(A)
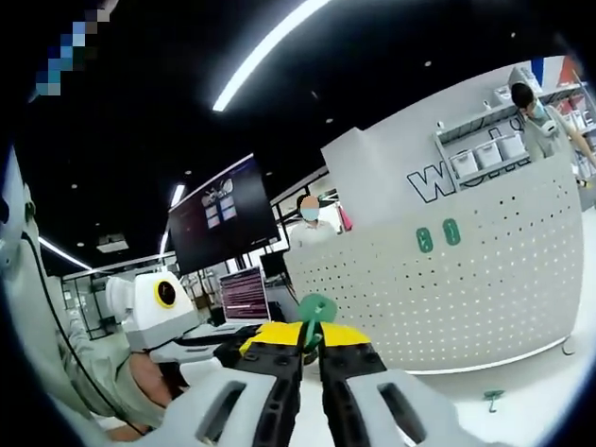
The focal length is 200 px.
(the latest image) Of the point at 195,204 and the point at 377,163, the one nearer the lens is the point at 195,204.
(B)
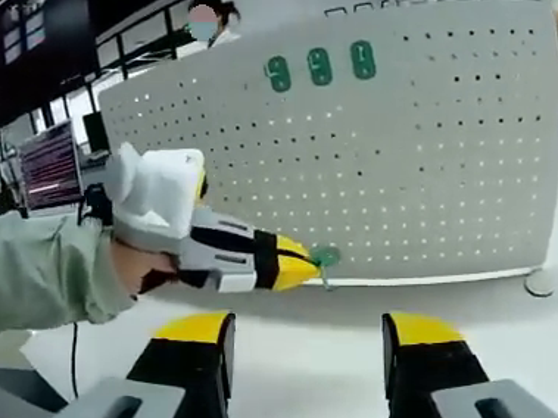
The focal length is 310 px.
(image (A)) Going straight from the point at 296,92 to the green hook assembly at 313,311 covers 102.7 inches.
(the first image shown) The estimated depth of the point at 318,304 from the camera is 4.7 inches.
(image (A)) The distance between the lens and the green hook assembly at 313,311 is 4.6 inches.
